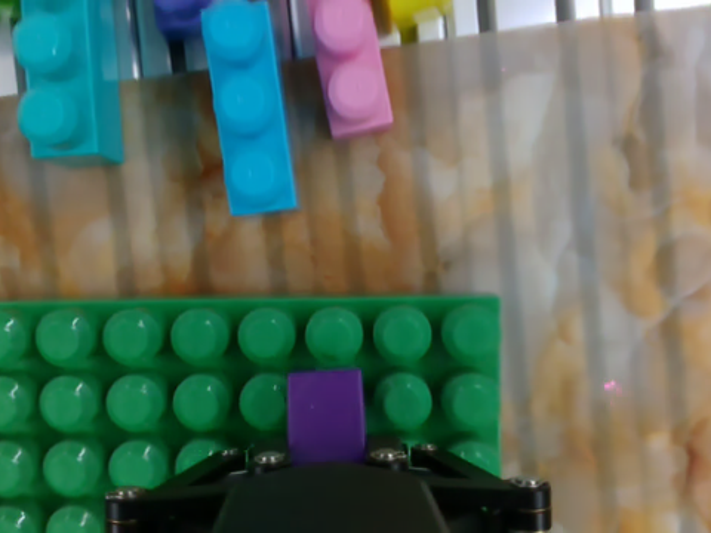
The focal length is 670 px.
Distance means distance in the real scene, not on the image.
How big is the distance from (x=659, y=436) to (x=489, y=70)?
0.691 ft

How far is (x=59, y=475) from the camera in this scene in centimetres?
31.4

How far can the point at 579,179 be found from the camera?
0.35m

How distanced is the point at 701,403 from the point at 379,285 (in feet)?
0.59

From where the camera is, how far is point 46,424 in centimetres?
32.2

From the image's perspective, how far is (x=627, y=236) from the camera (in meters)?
0.35

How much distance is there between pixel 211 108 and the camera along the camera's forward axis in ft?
1.14

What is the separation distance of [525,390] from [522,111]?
145mm

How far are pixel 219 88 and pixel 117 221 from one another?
100mm

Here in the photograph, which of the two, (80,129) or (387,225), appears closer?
(80,129)

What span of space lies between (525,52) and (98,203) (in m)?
0.23

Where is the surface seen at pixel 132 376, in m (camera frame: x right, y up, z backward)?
(-0.106, -0.053, -0.315)

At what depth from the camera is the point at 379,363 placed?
321 mm

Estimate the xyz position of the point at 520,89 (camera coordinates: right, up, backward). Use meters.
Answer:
(0.085, 0.091, -0.351)

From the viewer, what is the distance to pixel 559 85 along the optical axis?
35.1 cm

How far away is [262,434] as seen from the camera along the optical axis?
1.055ft

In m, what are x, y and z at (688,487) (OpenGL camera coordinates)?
(0.175, -0.117, -0.358)

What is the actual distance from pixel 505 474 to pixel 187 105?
0.26m

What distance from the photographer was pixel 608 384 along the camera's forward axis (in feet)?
1.17

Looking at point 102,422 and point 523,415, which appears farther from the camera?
point 523,415

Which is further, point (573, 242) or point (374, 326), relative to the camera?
point (573, 242)
